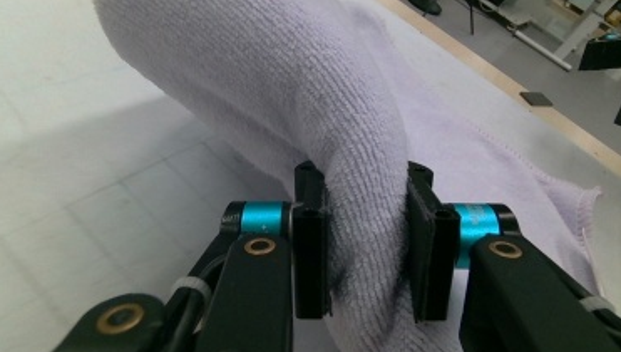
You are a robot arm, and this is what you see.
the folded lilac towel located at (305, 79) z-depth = 9.0 centimetres
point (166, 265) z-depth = 12.7 centimetres
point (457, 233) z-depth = 7.3 centimetres
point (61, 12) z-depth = 19.3 centimetres
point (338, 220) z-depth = 8.5 centimetres
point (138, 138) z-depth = 15.8 centimetres
